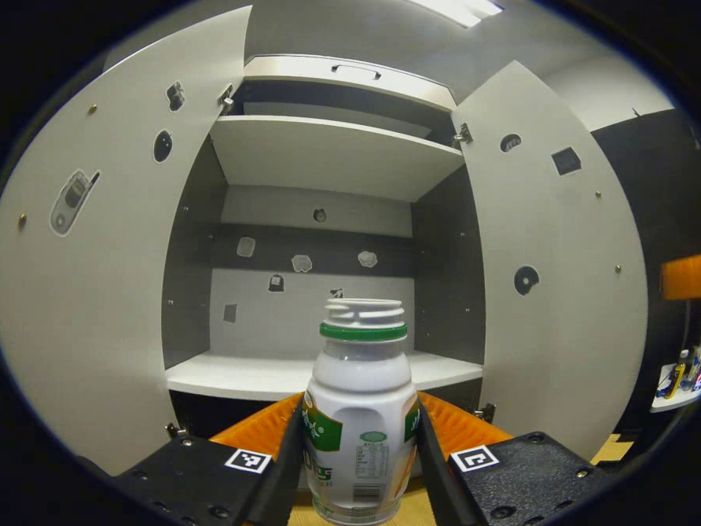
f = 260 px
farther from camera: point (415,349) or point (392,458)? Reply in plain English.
Of point (415,349) and point (392,458), the one farther from the camera is point (415,349).
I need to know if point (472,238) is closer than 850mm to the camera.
Yes
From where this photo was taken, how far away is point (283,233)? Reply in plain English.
From the viewpoint of this photo, point (283,233) is 581mm away.
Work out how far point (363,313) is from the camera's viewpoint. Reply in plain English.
Along the camera's viewing axis, point (363,313) is 98mm out.
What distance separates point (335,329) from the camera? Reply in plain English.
Point (335,329) sits 99mm from the camera.
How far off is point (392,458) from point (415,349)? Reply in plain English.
Between point (415,349) and point (392,458), the distance is 562mm.
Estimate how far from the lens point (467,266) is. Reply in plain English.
In this image, the depth of point (467,266) is roughly 431mm.
